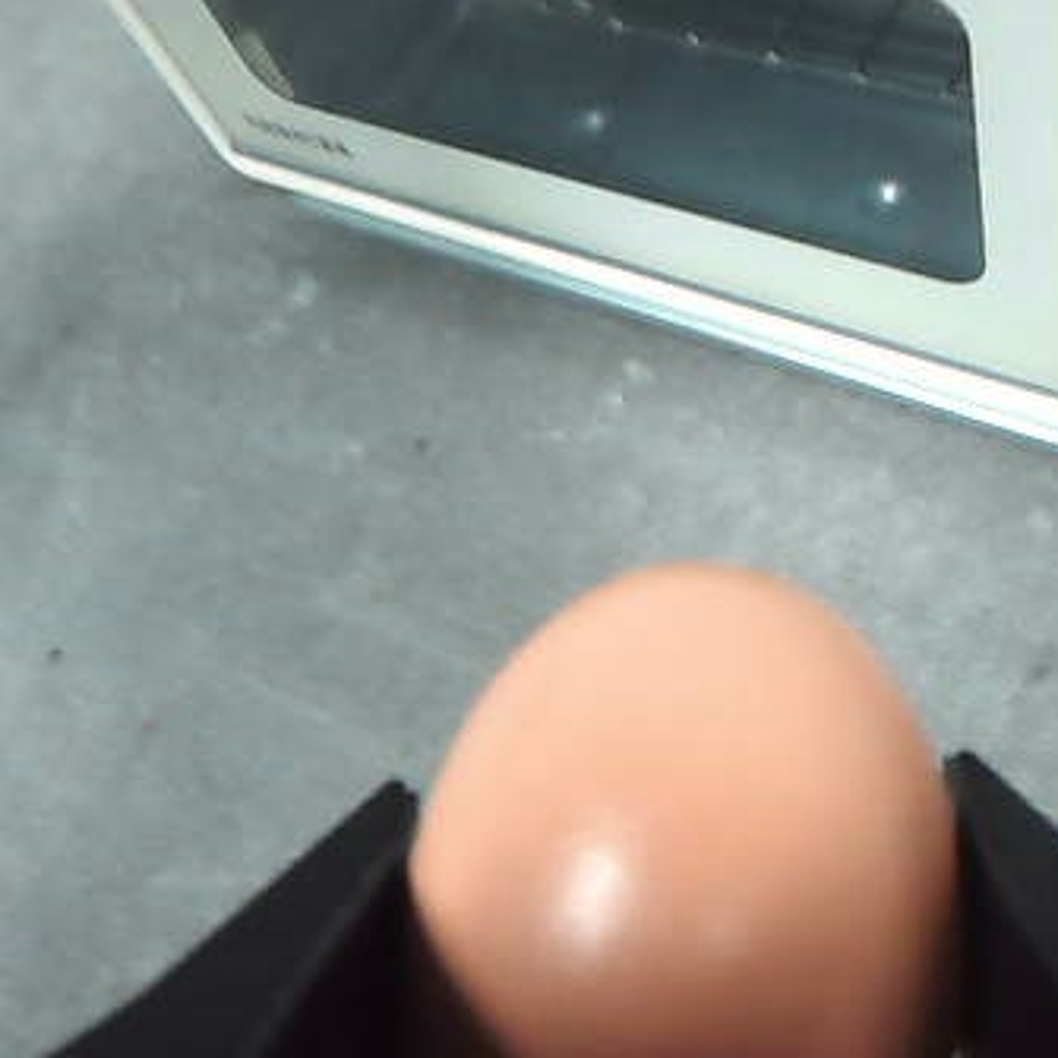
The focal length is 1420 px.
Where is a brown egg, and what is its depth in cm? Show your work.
Pixel: (686, 854)
Edges: (415, 900), (952, 900)
Size in pixels = 952 - 415 = 537 px
Real size: about 3.6 cm
Distance from the camera = focal length * real size / size in pixels = 1420 * 3.6 / 537 = 9.5 cm
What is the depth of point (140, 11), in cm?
40.5
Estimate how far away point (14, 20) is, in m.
0.580
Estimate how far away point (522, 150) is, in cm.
38.8
